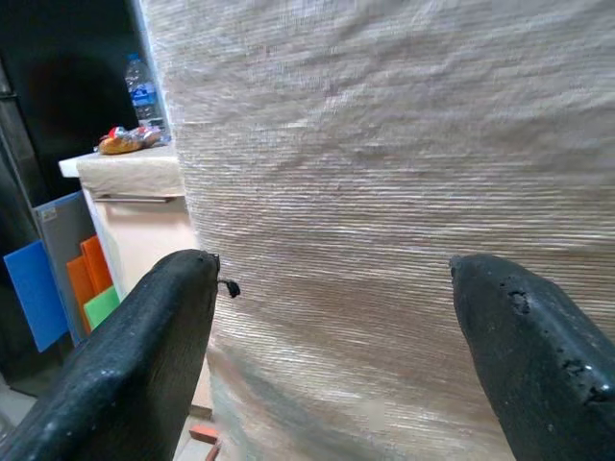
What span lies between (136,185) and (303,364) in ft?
2.399

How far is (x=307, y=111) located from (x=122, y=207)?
2.716ft

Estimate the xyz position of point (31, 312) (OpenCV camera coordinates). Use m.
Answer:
(-0.628, 0.196, 0.875)

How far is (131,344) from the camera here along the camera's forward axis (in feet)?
0.199

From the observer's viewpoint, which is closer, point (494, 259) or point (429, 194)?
point (494, 259)

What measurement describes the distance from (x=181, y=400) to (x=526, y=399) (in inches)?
2.53

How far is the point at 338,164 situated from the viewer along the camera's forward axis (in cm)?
15.5

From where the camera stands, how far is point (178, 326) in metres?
0.070

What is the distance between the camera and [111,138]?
2.815 ft

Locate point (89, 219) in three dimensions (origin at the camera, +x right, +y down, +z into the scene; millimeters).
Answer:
(-517, -16, 914)

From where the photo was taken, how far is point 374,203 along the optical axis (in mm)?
152

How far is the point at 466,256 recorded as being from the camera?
98mm

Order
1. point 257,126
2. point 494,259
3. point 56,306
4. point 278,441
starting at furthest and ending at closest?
point 56,306 > point 278,441 > point 257,126 > point 494,259

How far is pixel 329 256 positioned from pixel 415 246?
0.042 metres

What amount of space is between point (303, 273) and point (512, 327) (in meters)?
0.124

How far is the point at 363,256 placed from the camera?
167mm

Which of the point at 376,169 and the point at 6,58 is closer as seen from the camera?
the point at 376,169

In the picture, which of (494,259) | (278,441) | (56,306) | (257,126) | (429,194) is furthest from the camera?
(56,306)

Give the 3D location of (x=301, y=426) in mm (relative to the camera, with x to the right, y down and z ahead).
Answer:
(-5, 131, 252)

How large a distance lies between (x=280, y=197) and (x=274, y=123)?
0.110 ft

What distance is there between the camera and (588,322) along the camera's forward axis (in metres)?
0.066

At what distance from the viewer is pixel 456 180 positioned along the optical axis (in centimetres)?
13.0

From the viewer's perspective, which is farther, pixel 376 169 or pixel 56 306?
pixel 56 306
